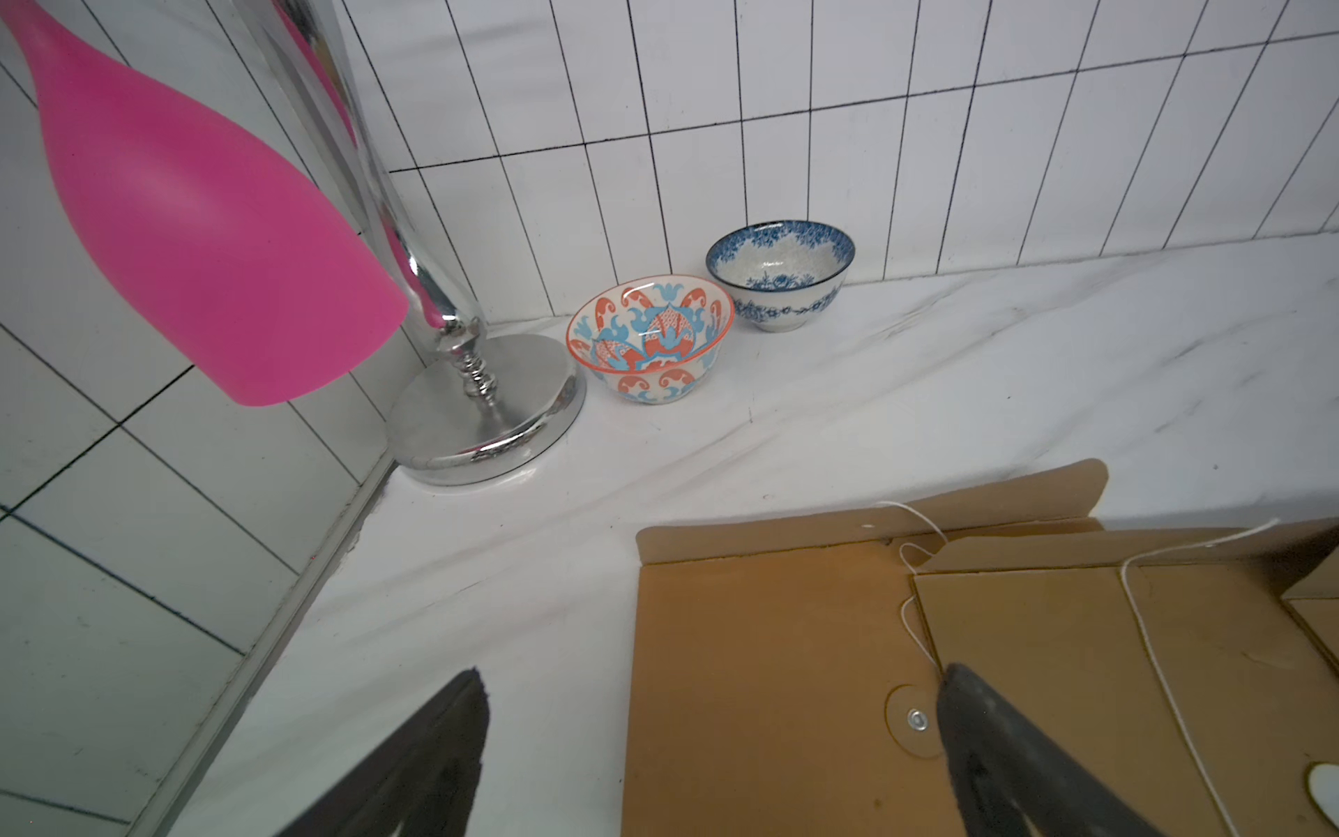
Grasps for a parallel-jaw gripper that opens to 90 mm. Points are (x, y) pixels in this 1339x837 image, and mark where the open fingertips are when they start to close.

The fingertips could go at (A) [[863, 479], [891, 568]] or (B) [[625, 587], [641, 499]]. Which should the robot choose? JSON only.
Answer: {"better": "A", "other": "slips"}

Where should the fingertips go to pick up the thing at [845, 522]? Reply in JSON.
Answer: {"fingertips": [[856, 482], [904, 564]]}

